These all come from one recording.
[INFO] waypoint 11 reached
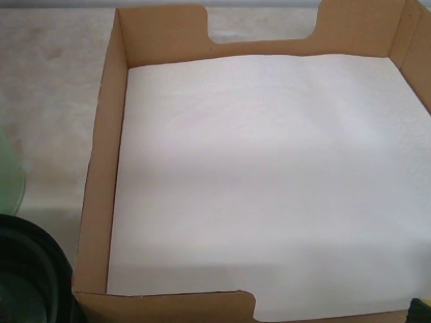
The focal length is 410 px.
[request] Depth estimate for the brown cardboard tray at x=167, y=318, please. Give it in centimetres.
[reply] It's roughly 14.6 centimeters from the lens.
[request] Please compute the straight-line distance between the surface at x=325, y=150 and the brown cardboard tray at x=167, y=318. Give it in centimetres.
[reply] It comes to 15.6 centimeters.
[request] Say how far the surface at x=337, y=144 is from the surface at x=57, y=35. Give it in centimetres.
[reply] It comes to 26.0 centimeters.
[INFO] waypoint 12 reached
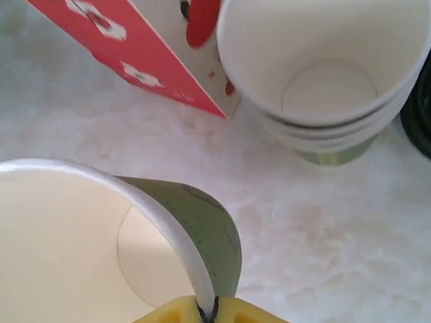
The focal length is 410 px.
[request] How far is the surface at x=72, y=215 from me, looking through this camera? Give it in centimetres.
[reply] I'd estimate 13.7 centimeters.
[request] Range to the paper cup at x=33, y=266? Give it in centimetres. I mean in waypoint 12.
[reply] Roughly 13.4 centimeters from the viewpoint.
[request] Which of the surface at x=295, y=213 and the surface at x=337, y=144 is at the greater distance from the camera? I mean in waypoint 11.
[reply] The surface at x=337, y=144 is further away.
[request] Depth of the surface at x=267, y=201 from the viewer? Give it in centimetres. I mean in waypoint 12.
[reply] It's about 31.8 centimeters away.
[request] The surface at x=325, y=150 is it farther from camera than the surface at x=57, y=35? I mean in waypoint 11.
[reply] No
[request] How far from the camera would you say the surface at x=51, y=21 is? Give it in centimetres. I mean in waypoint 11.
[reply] I'd say 37.8 centimeters.
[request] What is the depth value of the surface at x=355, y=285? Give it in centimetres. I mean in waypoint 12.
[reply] Looks like 28.7 centimeters.
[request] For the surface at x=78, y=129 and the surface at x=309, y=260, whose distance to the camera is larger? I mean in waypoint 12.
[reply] The surface at x=78, y=129, by depth.
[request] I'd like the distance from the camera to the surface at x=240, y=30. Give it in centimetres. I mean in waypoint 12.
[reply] Approximately 19.7 centimeters.
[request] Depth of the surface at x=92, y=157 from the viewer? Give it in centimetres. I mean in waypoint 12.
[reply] About 37.5 centimeters from the camera.
